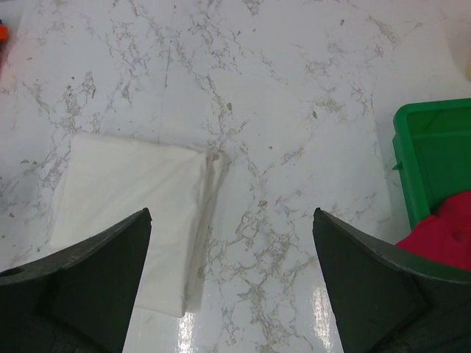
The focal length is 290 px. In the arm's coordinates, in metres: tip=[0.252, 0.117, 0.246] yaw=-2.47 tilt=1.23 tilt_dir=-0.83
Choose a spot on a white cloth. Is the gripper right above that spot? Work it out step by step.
White cloth: pixel (115, 176)
Going straight down, the gripper lands at: (268, 256)
Offset right in the image: about -0.208 m
Offset up in the image: about 0.110 m
Image right, in the arm's axes = (cos(yaw), sin(yaw)) = (cos(-2.47), sin(-2.47)) = (-0.783, -0.622)
Image up, in the arm's axes = (-sin(yaw), cos(yaw)) = (0.622, -0.783)
Move = offset right * image right + offset up * image up = -0.208 * (-0.783, -0.622) + 0.110 * (0.622, -0.783) = (0.231, 0.043) m
Goal = tip + move = (0.252, 0.117) + (0.231, 0.043) = (0.483, 0.160) m
Length of the move = sqrt(0.231^2 + 0.043^2) = 0.235 m
Lined up (within 0.02 m)? 0.235 >= 0.02, so no
